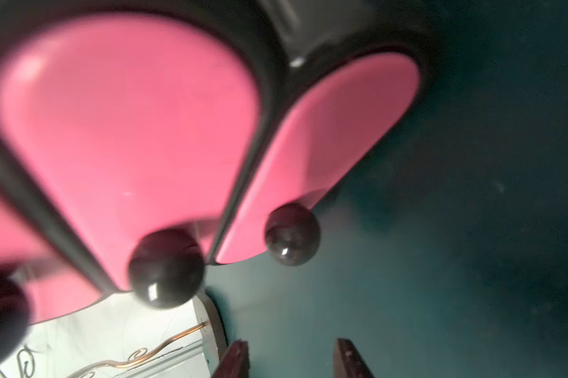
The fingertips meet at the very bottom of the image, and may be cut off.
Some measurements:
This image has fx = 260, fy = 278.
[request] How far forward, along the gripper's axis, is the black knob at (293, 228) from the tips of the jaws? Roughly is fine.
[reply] 4cm
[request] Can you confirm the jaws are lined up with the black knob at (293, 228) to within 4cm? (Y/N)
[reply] Y
